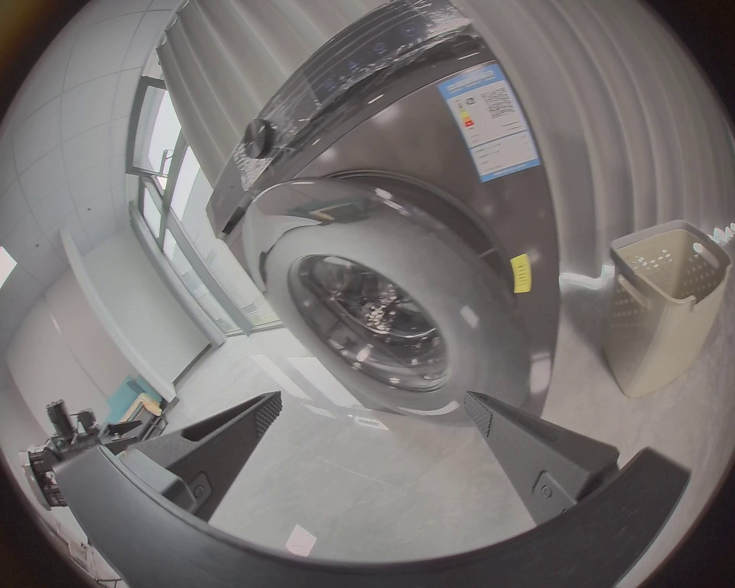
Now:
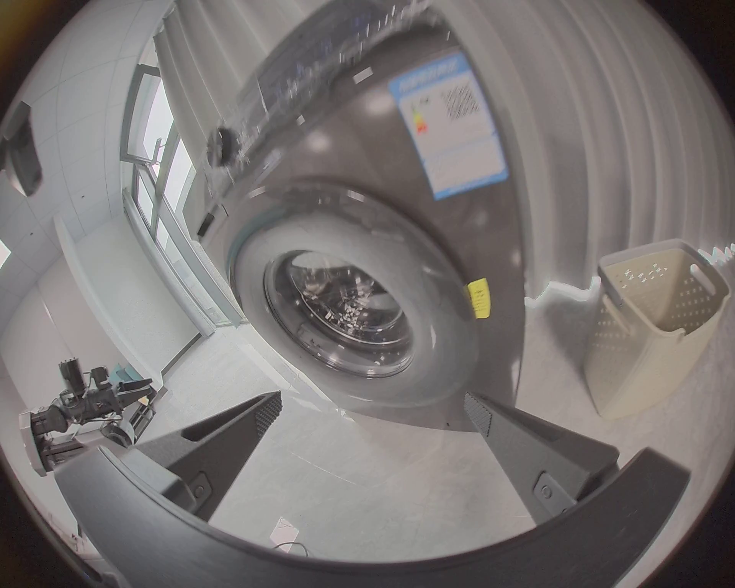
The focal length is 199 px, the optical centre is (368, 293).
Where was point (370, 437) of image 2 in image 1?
[398, 435]
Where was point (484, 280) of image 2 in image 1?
[525, 256]
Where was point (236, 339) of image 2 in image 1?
[248, 348]
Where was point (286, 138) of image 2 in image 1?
[333, 129]
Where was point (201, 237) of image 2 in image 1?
[227, 234]
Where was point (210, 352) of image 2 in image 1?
[222, 362]
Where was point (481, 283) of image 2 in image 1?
[522, 258]
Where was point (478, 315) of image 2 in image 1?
[520, 289]
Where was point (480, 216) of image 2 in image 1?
[517, 197]
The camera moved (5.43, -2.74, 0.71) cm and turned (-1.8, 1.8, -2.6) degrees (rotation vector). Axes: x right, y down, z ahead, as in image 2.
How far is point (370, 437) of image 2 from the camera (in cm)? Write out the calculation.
Same point in image 1: (398, 435)
Lens distortion: too large to triangulate
Estimated depth ≈ 57.6 cm
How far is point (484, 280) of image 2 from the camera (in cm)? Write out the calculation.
Same point in image 1: (525, 256)
Lens distortion: too large to triangulate
Estimated depth ≈ 19.6 cm
